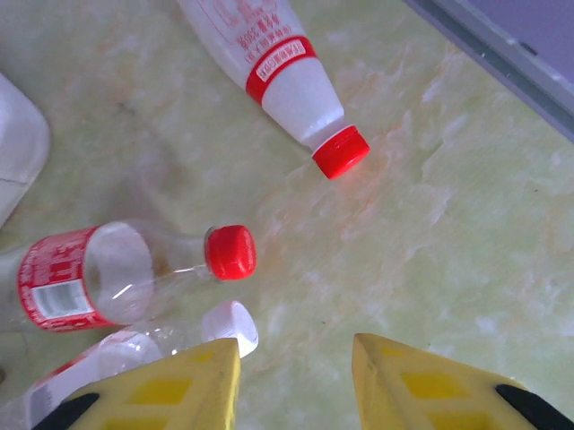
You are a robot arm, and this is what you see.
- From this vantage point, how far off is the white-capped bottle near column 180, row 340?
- Approximately 23.1 centimetres.
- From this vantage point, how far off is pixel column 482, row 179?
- Approximately 19.8 centimetres.
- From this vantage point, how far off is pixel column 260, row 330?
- Approximately 22.1 centimetres.
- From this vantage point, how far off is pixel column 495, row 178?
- Approximately 19.6 centimetres.
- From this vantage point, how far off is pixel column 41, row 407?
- Approximately 18.3 centimetres.
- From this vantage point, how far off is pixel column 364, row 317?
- Approximately 20.7 centimetres.
